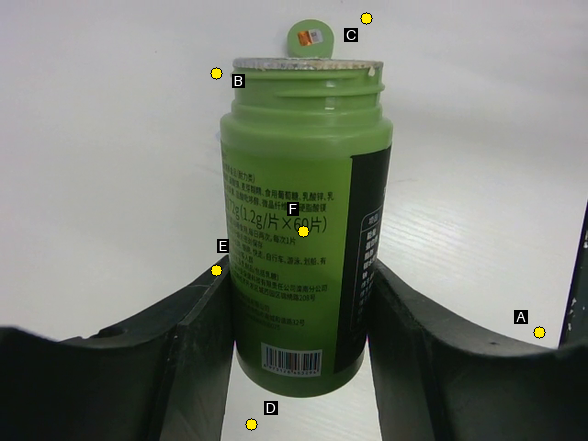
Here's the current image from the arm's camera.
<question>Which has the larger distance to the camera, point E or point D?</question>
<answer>point D</answer>
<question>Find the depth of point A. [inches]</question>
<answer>12.1 inches</answer>
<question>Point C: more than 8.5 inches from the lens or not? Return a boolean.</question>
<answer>true</answer>
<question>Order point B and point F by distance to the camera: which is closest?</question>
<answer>point F</answer>
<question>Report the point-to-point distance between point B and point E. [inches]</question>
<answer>12.5 inches</answer>
